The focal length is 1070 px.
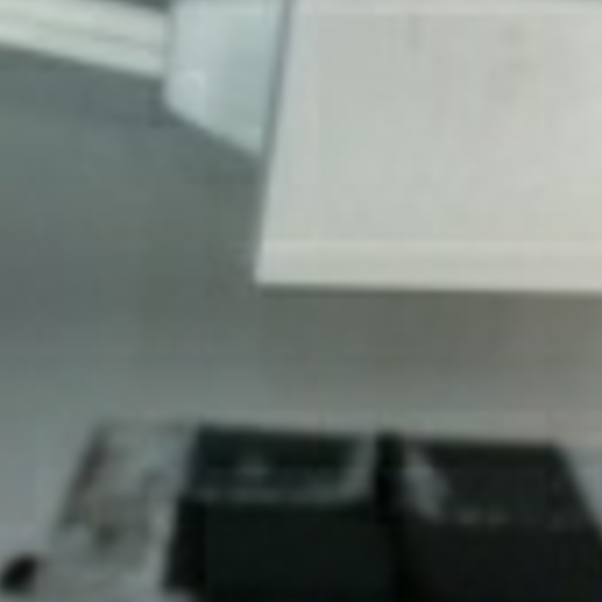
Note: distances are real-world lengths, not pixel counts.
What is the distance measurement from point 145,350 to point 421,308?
0.04m

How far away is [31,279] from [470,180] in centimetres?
6.1

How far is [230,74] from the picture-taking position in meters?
0.11

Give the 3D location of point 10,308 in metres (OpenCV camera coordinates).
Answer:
(-0.037, 0.001, 0.139)

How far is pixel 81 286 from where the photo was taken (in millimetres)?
138

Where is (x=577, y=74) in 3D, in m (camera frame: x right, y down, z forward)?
(0.026, -0.021, 0.101)

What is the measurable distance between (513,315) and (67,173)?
0.06m

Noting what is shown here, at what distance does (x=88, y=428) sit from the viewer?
147 mm

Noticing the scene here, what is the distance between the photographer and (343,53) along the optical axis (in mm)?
98

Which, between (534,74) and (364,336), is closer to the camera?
(534,74)

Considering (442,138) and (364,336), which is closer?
(442,138)

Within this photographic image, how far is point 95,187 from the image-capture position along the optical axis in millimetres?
132

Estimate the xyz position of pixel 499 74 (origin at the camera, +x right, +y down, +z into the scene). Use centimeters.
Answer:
(1.8, -2.1, 10.0)

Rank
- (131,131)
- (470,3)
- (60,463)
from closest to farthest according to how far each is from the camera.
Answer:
(470,3)
(131,131)
(60,463)

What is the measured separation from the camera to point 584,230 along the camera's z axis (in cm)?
10.8

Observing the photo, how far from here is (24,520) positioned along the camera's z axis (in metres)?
0.15

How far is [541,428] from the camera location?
0.15 meters

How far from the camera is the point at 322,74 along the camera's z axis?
9.8 cm

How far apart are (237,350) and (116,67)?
0.04m

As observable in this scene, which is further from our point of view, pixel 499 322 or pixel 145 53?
pixel 499 322

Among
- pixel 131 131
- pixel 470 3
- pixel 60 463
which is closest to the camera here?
pixel 470 3

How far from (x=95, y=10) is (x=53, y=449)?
0.207ft
